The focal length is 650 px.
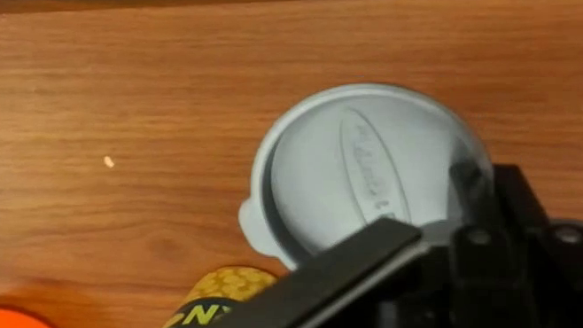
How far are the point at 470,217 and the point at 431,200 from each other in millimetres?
46

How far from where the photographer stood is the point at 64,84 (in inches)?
12.45

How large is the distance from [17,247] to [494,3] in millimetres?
268

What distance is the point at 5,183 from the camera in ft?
1.134

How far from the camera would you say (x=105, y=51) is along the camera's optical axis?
0.304m

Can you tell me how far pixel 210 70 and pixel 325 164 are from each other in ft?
0.381

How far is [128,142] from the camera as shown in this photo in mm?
316

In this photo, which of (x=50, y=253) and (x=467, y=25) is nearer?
(x=467, y=25)

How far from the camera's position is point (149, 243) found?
1.091 feet

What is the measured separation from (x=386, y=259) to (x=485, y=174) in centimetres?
5.4

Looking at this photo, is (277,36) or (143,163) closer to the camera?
(277,36)

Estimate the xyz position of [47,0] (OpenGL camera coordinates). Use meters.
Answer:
(-0.110, 0.075, -0.312)

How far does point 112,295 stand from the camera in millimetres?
350

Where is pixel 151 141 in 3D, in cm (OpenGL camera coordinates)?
(-6.4, 1.1, -31.3)

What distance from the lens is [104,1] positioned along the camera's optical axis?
0.300 meters

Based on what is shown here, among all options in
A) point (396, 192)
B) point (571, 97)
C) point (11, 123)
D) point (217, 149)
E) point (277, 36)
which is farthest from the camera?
point (11, 123)

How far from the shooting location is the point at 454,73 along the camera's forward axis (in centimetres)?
25.9

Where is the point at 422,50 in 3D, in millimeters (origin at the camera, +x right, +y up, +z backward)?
(53, 46, -260)

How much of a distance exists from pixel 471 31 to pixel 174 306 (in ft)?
0.660

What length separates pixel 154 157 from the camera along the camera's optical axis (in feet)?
1.034

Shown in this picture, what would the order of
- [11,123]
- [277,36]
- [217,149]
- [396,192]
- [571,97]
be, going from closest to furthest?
[396,192] → [571,97] → [277,36] → [217,149] → [11,123]

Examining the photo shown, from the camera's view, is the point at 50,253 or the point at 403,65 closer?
the point at 403,65

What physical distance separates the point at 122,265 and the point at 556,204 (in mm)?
213
